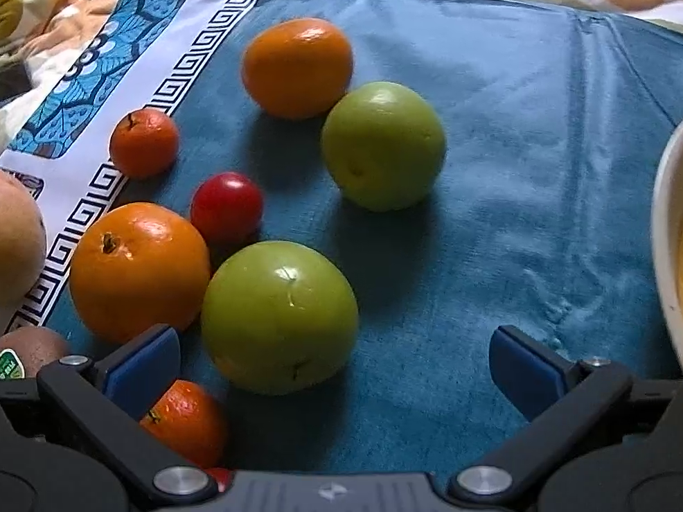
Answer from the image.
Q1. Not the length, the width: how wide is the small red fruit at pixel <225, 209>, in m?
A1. About 0.033 m.

